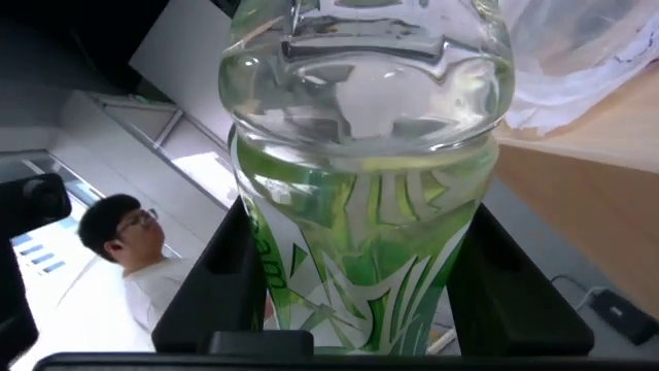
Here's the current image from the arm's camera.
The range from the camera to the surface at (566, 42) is 53.9 cm.
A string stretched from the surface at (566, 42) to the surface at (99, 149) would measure 189.4 cm.
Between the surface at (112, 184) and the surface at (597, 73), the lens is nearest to the surface at (597, 73).
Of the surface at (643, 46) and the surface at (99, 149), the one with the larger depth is the surface at (99, 149).
